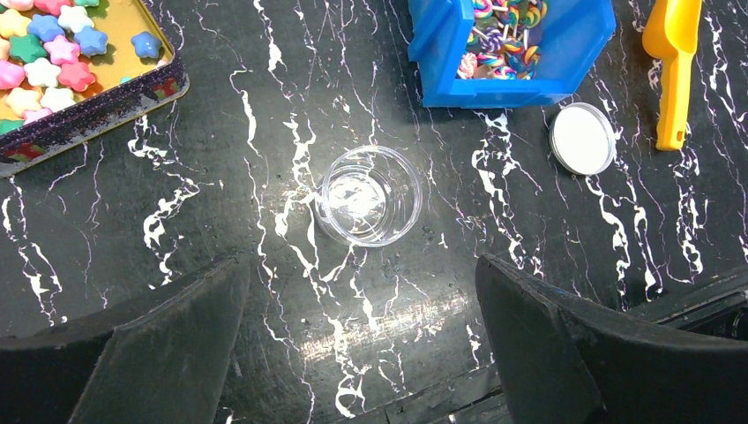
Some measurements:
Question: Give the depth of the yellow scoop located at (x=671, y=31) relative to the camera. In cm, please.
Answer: 44.7

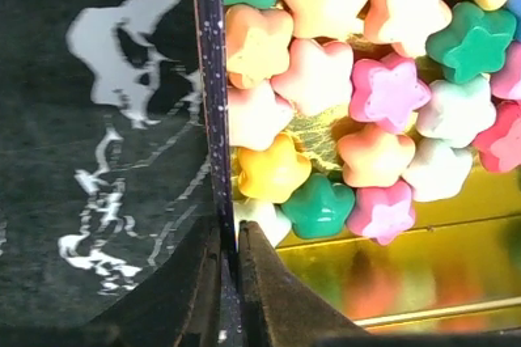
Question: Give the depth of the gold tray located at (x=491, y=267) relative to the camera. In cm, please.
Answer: 19.8

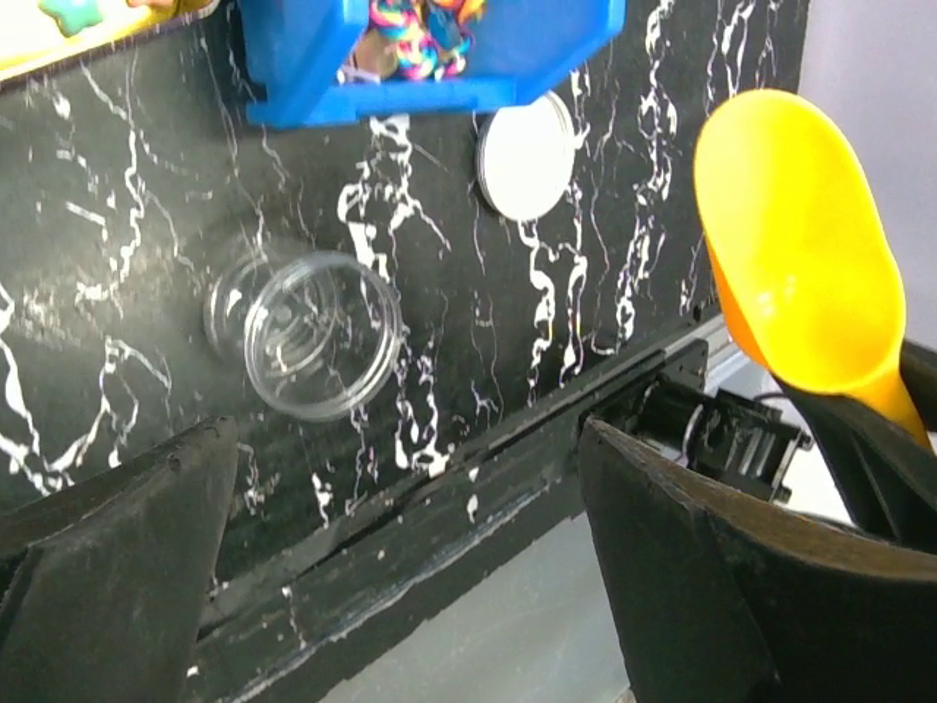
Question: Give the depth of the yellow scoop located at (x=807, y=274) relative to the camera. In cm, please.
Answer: 24.1

